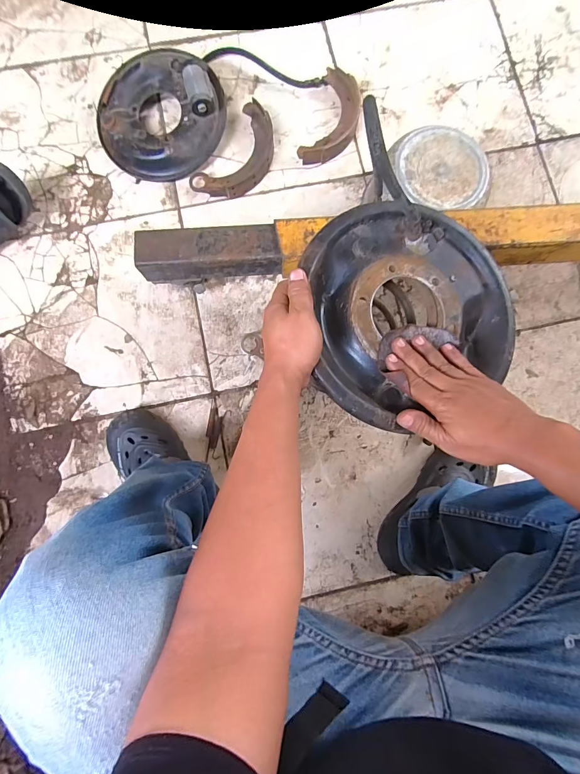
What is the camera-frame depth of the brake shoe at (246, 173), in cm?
76.8
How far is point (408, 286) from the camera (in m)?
0.387
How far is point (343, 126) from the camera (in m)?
0.764
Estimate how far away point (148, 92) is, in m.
0.706
